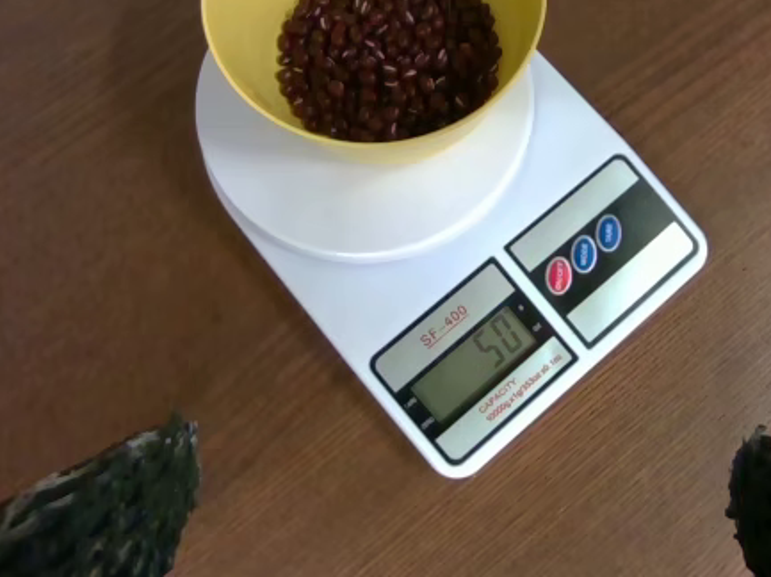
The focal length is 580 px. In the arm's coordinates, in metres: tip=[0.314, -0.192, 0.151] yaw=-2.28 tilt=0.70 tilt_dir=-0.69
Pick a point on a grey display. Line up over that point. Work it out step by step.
Grey display: at (483, 349)
Going straight down, the gripper lands at: (478, 428)
Gap right in the picture ≈ 0.002 m
Gap up in the picture ≈ 0.031 m
Picture right, in the arm's axes = (cos(yaw), sin(yaw)) = (cos(-2.28), sin(-2.28)) = (-0.651, -0.759)
Picture up, in the arm's axes = (-sin(yaw), cos(yaw)) = (0.759, -0.651)
Move = gap right × picture right + gap up × picture up = 0.002 × (-0.651, -0.759) + 0.031 × (0.759, -0.651) = (0.022, -0.022) m
New position = tip + move = (0.314, -0.192) + (0.022, -0.022) = (0.336, -0.214) m
Length of the move = √(0.022² + (-0.022)²) = 0.031 m
Lined up before the move (within 0.02 m)? 0.031 ≥ 0.02, so no
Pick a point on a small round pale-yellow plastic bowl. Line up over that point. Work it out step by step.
Small round pale-yellow plastic bowl: at (239, 8)
Going straight down, the gripper lands at: (478, 428)
Gap right in the picture ≈ -0.089 m
Gap up in the picture ≈ 0.151 m
Picture right, in the arm's axes = (cos(yaw), sin(yaw)) = (cos(-2.28), sin(-2.28)) = (-0.651, -0.759)
Picture up, in the arm's axes = (-sin(yaw), cos(yaw)) = (0.759, -0.651)
Move = gap right × picture right + gap up × picture up = -0.089 × (-0.651, -0.759) + 0.151 × (0.759, -0.651) = (0.173, -0.031) m
New position = tip + move = (0.314, -0.192) + (0.173, -0.031) = (0.487, -0.223) m
Length of the move = √(0.173² + (-0.031)²) = 0.176 m
Lined up before the move (within 0.02 m)? 0.176 ≥ 0.02, so no
